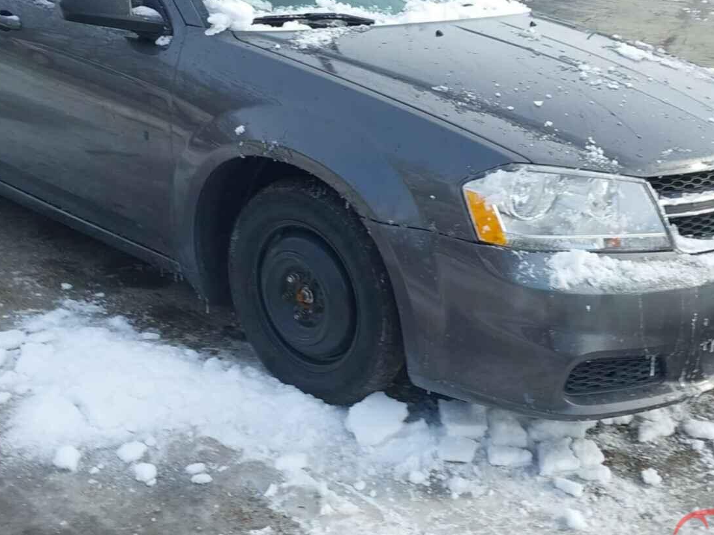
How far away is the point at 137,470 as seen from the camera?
295 cm

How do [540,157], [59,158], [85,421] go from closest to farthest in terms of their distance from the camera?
[540,157] < [85,421] < [59,158]

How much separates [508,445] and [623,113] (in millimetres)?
1135

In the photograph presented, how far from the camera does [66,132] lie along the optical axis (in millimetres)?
3772

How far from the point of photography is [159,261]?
365 centimetres

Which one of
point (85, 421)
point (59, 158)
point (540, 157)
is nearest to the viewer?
point (540, 157)

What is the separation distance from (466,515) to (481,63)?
1496 millimetres

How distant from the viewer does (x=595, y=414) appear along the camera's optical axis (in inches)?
108

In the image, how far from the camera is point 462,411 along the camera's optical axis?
3.23 meters

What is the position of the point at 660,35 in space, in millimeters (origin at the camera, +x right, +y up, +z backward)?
(3877, 2960, -11806)

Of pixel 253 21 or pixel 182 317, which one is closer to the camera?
pixel 253 21

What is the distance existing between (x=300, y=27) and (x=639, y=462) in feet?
6.17

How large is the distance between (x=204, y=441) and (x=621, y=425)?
4.63 ft

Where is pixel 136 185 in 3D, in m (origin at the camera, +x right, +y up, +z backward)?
(-0.81, 0.31, -3.55)

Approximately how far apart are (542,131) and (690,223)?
1.74 ft

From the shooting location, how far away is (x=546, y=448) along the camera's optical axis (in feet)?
10.1

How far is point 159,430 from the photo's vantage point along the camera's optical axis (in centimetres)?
315

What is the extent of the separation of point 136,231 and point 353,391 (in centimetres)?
113

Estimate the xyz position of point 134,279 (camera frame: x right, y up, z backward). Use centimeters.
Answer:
(-99, -5, -428)

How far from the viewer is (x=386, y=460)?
3005mm

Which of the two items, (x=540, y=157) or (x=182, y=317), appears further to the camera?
(x=182, y=317)

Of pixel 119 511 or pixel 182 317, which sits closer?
pixel 119 511

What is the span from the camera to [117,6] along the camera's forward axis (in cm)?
324
